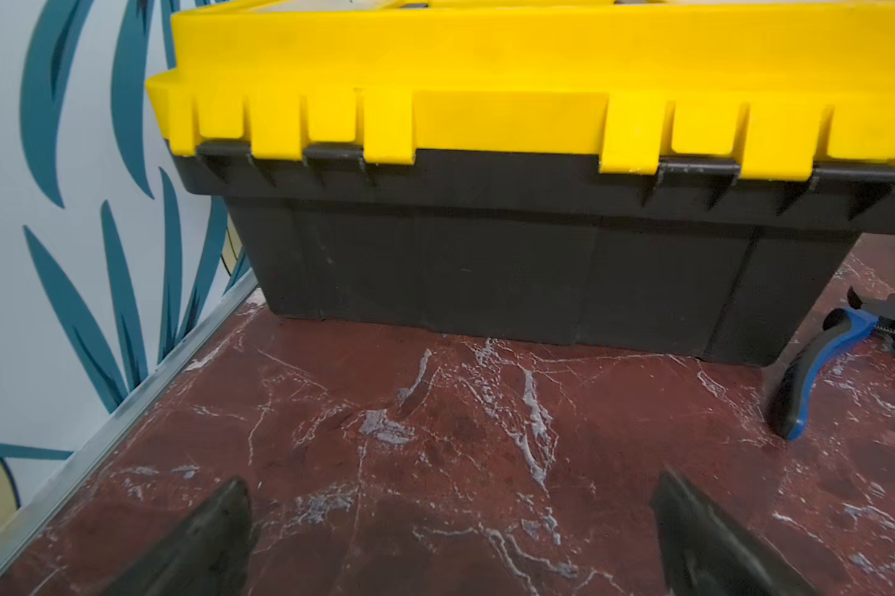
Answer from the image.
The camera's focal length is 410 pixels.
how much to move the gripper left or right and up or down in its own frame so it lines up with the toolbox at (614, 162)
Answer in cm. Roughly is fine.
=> You'd move 6 centimeters right and 5 centimeters up.
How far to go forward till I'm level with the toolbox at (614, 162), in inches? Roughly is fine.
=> Estimated 4 inches.
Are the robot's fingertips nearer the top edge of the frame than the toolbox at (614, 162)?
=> No.
